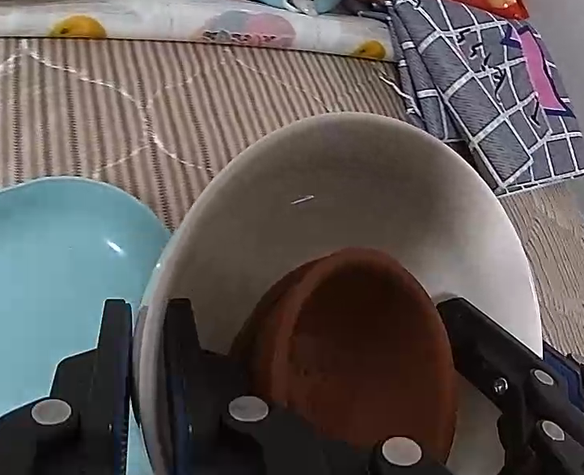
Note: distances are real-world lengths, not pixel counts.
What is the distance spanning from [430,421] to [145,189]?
0.20 meters

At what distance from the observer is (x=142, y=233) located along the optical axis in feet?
0.70

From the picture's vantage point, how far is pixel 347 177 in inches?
5.69

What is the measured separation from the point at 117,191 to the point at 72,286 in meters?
0.05

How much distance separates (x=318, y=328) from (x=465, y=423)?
0.06 m

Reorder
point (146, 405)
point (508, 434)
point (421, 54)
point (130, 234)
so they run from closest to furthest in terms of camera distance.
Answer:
point (146, 405), point (508, 434), point (130, 234), point (421, 54)

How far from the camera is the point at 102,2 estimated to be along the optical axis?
0.29 m

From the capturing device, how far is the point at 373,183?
14.8 centimetres

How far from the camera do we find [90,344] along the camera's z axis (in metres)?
0.20

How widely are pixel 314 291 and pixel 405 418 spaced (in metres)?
0.05

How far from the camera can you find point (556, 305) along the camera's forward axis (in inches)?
16.18

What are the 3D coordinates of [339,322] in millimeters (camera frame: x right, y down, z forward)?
(14, 24, 140)

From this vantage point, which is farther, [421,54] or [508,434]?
[421,54]

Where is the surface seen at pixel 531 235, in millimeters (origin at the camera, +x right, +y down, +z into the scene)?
(230, 3, 435)

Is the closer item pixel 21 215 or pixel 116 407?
pixel 116 407

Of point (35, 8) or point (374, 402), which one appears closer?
point (374, 402)

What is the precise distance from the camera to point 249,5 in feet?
1.15

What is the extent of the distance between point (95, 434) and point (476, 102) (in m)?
0.38

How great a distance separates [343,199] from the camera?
14.9cm

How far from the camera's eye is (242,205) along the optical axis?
0.414 feet

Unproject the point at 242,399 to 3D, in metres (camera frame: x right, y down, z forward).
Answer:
(-0.008, 0.028, 0.085)

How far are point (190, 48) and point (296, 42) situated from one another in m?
0.09

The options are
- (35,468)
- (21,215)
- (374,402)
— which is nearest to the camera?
(35,468)
